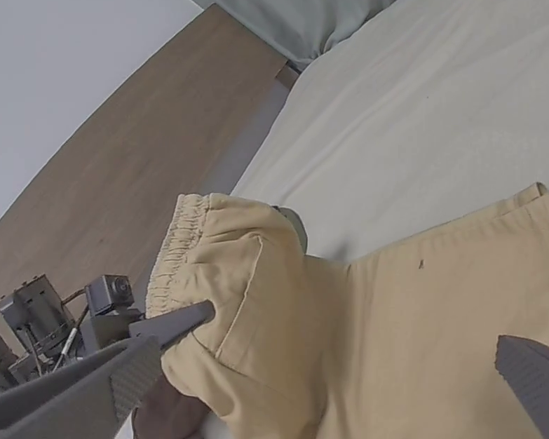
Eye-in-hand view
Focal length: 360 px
<question>How big is the depth gap between pixel (159, 31) and pixel (3, 230)?
[1] 18.9 centimetres
[2] 38.4 centimetres
[3] 27.0 centimetres
[4] 13.3 centimetres</question>
<answer>2</answer>
<question>How big is the depth gap between pixel (313, 111) and pixel (416, 130)?
[1] 28.7 centimetres
[2] 76.0 centimetres
[3] 123.7 centimetres
[4] 46.7 centimetres</question>
<answer>4</answer>
<question>How big is the depth gap between pixel (215, 142) and pixel (255, 292)?
[1] 128.5 centimetres
[2] 91.6 centimetres</question>
<answer>2</answer>
<question>I need to know if pixel (282, 254) is closer than 50 centimetres to the camera.
[1] Yes
[2] No</question>
<answer>1</answer>
<question>I'm wondering how far pixel (255, 292) is from pixel (282, 254).
[1] 8.4 centimetres
[2] 4.9 centimetres</question>
<answer>2</answer>
<question>Report the point-to-point distance between pixel (159, 31) and pixel (215, 142).
[1] 24.2 centimetres
[2] 51.1 centimetres</question>
<answer>2</answer>
